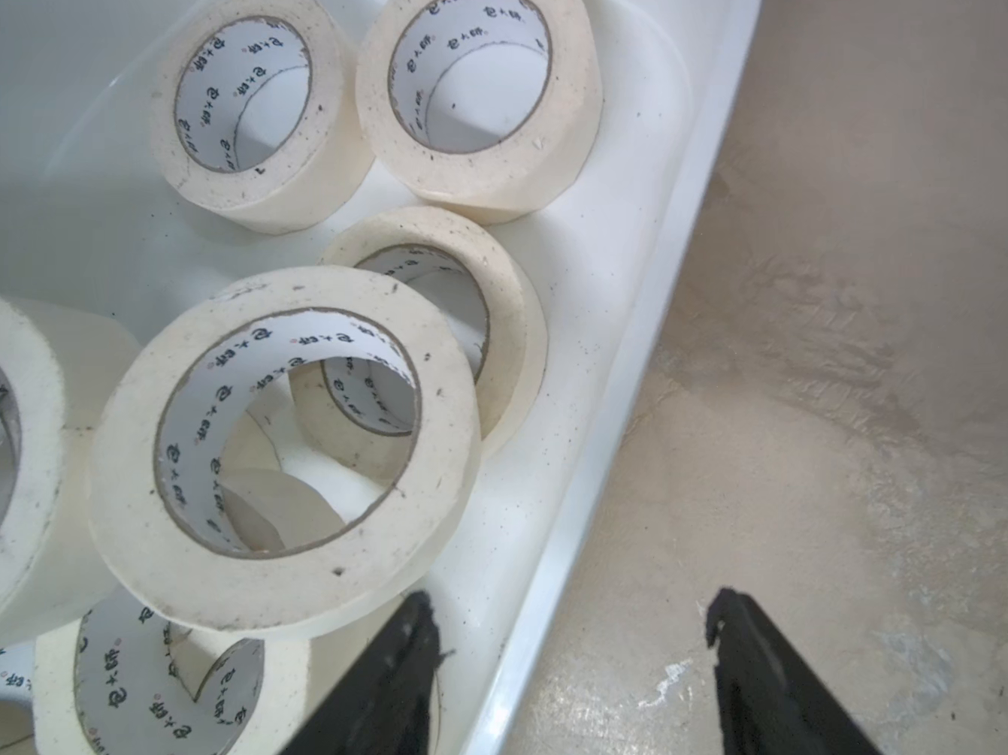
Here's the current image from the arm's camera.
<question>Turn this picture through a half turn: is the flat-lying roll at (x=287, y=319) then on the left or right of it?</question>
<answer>right</answer>
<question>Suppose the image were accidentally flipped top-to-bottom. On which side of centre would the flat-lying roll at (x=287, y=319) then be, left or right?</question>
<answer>left</answer>
